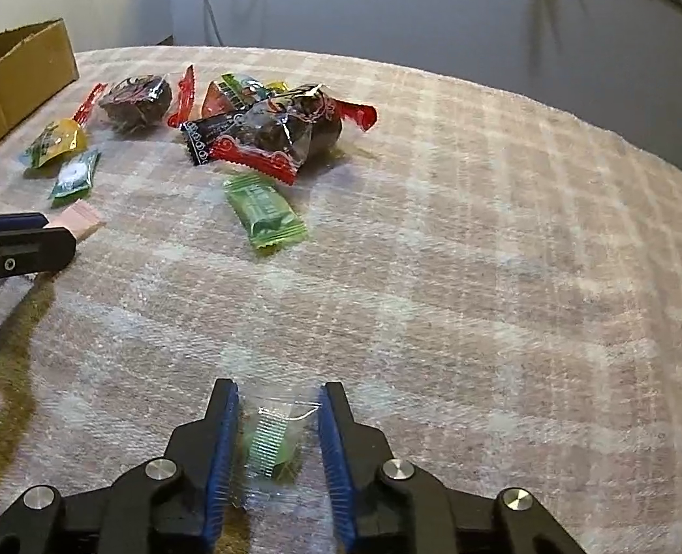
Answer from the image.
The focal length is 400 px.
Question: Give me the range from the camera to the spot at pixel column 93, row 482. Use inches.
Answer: Approx. 4.0 in

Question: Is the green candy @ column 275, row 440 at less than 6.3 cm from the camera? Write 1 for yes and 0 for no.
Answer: 0

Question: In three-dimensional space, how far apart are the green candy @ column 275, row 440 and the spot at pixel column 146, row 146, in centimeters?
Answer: Approx. 19.5 cm

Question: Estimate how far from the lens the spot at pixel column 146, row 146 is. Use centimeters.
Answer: Approx. 21.8 cm

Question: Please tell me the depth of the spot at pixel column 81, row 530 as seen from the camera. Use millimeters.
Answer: Approx. 52 mm

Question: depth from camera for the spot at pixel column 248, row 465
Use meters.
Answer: Approx. 0.114 m

